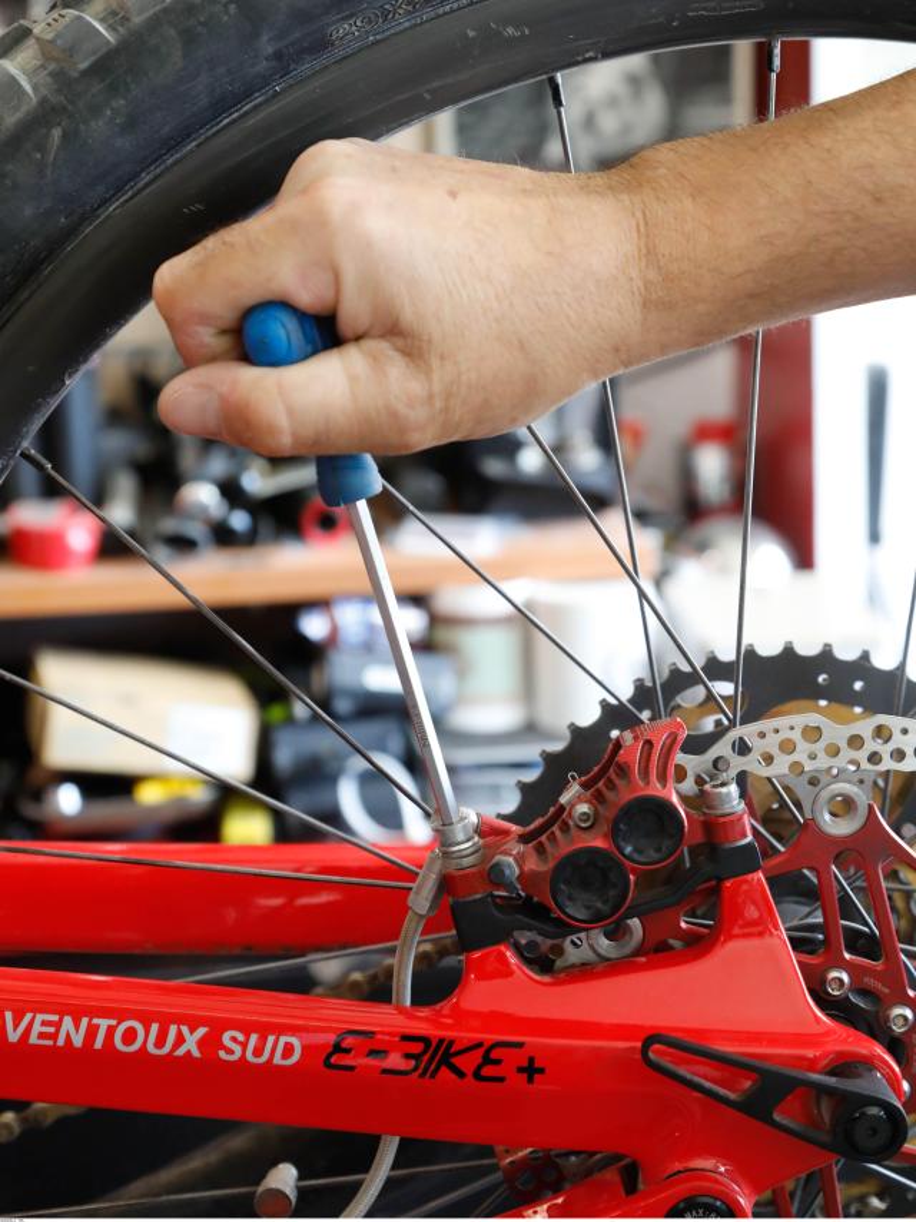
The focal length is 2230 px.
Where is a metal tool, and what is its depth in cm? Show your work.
Position in the image: (354, 495)
Endpoints: (276, 302), (465, 852)
Size in the image = sqrt((465 - 276)**2 + (852 - 302)**2) = 582 px
True size ~ 20.0 cm
Depth = focal length * true size / size in the image = 2230 * 20.0 / 582 = 76.6 cm
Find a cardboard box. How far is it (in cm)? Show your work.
Position in the image: (146, 711)
Endpoints: (29, 703), (258, 729)
Size in the image = sqrt((258 - 29)**2 + (729 - 703)**2) = 230 px
True size ~ 15.5 cm
Depth = focal length * true size / size in the image = 2230 * 15.5 / 230 = 150.3 cm
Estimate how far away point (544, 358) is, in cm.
74.7
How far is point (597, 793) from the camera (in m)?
0.800
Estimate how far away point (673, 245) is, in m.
0.749
